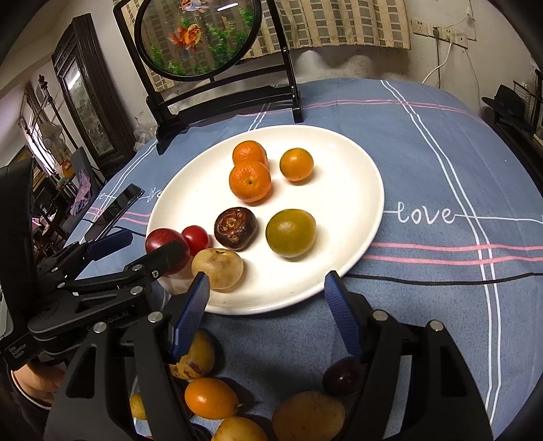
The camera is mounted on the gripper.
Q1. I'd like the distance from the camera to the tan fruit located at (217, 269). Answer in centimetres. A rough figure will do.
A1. The photo places the tan fruit located at (217, 269) at a depth of 15 centimeters.

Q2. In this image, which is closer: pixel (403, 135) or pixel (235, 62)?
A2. In this photo, of pixel (403, 135) and pixel (235, 62), the one closer to the camera is pixel (403, 135).

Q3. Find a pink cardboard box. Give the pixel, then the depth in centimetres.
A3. I can't tell, because I don't see any pink cardboard box.

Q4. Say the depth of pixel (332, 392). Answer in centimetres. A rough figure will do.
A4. From the viewpoint of this photo, pixel (332, 392) is 9 centimeters away.

